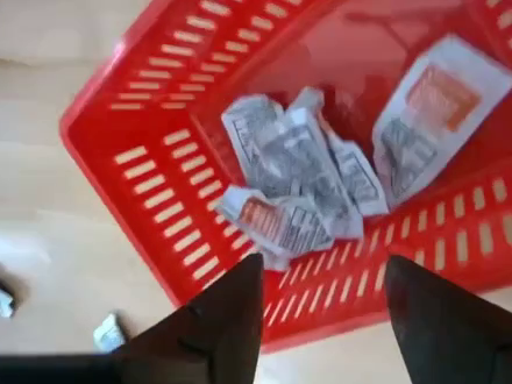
Q1. How wide is the white printed packet at (456, 83) where the fingers would close on it?
A1. 3.1 centimetres.

Q2. Roughly how long would you say the white printed packet at (456, 83) is?
A2. 5.6 centimetres.

Q3. From where this photo was taken, how far away is the white printed packet at (456, 83)?
A3. 13.2 centimetres.

